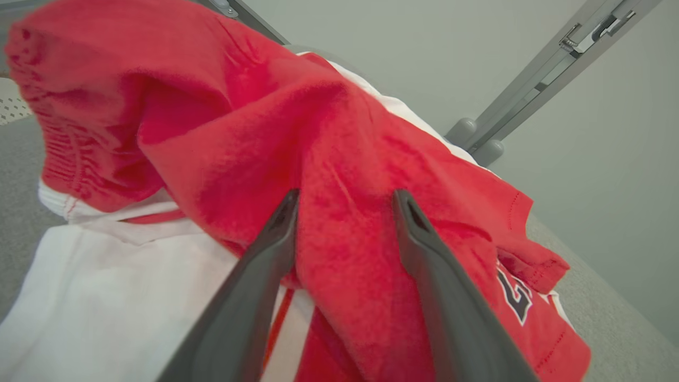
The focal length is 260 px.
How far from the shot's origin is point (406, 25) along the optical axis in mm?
477

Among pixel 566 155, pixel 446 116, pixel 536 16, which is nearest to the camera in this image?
pixel 536 16

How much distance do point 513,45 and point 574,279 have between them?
0.371m

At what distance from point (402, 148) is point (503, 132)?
43.8 centimetres

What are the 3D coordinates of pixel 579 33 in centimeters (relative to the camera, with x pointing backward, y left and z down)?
(-33.2, -32.5, -20.4)

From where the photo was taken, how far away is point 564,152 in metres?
0.423

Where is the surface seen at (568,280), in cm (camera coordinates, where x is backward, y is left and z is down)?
(-16.3, -15.0, 6.4)

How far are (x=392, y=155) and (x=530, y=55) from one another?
1.314ft

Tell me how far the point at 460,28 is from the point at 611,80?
0.743ft

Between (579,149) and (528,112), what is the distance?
0.099 metres

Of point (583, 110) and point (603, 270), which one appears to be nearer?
point (583, 110)

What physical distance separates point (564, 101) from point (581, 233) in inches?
10.02

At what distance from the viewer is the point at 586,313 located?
0.151 m

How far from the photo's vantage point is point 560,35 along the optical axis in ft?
1.132

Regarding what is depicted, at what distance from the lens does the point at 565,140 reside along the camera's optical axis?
1.358 ft

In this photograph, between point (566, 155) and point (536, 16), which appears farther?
point (566, 155)

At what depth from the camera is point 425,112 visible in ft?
1.796

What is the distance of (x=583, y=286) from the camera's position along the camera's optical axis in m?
0.163

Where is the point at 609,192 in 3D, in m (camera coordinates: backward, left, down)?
(-0.405, -0.444, 0.016)

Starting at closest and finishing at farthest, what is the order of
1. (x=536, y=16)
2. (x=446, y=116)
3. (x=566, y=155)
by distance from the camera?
(x=536, y=16) → (x=566, y=155) → (x=446, y=116)

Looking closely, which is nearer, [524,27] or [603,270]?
[524,27]

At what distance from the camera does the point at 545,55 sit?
370 mm

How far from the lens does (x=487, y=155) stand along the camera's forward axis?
512mm
